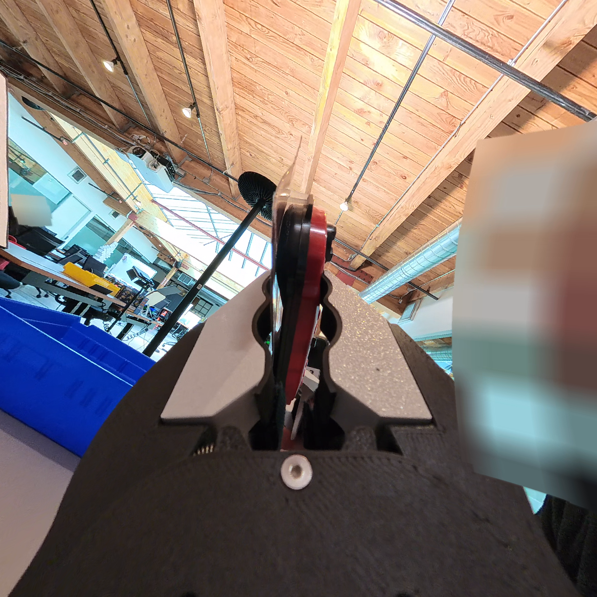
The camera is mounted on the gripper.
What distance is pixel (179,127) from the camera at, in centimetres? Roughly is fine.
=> 405 cm
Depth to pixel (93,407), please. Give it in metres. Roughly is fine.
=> 0.33 m
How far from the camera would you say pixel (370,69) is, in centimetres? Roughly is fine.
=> 213 cm
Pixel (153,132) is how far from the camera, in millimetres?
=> 4258 mm
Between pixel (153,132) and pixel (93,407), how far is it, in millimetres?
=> 5388 mm
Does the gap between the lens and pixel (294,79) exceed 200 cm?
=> Yes
